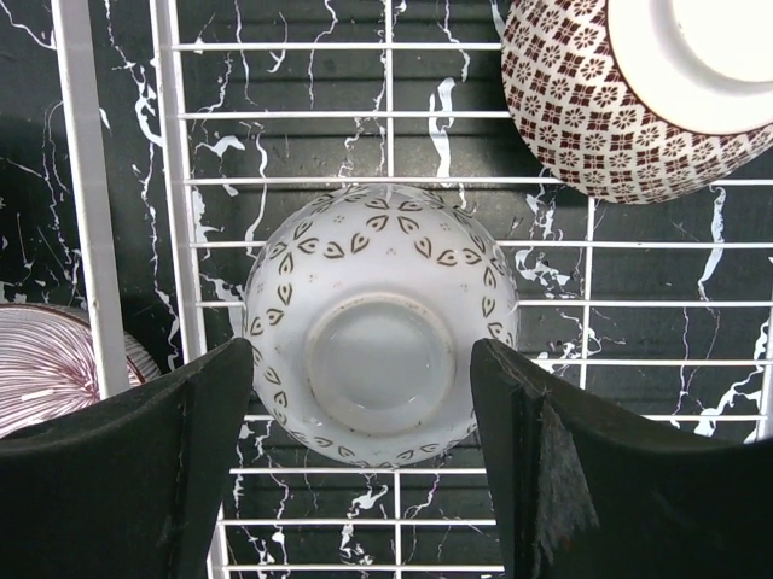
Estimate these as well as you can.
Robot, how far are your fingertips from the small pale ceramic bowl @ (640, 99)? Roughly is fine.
about 5 in

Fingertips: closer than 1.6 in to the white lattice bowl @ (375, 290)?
yes

